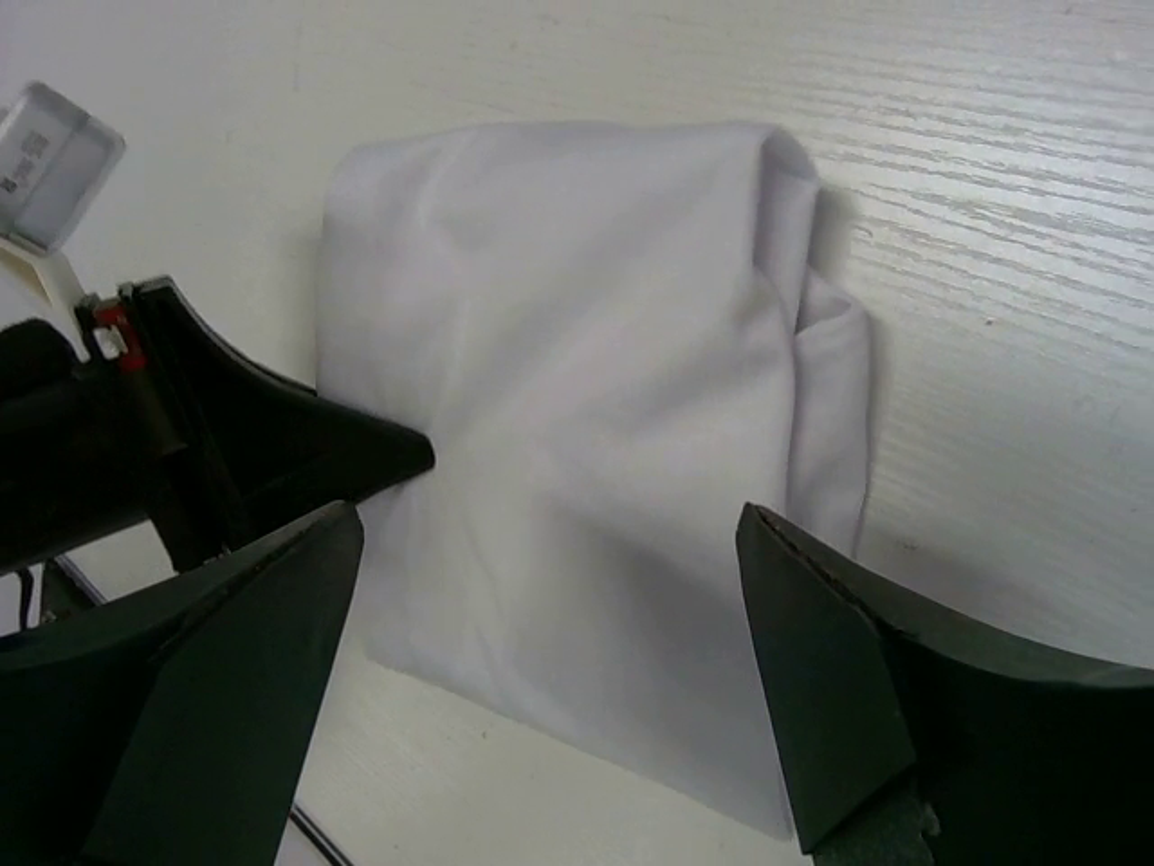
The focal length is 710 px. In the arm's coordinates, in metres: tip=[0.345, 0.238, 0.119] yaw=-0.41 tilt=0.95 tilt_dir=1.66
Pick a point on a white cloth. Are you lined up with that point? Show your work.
White cloth: at (590, 305)
Going straight down, the gripper lands at: (717, 474)
Gap right in the image ≈ -0.049 m
Gap up in the image ≈ 0.055 m
Image right, in the arm's axes = (cos(yaw), sin(yaw)) = (cos(-0.41), sin(-0.41)) = (0.917, -0.399)
Image up, in the arm's axes = (-sin(yaw), cos(yaw)) = (0.399, 0.917)
Move = gap right × image right + gap up × image up = -0.049 × (0.917, -0.399) + 0.055 × (0.399, 0.917) = (-0.023, 0.070) m
New position = tip + move = (0.345, 0.238) + (-0.023, 0.070) = (0.322, 0.308) m
Distance to move = √((-0.023)² + 0.070²) = 0.074 m
Lined up (within 0.02 m)? 0.074 ≥ 0.02, so no
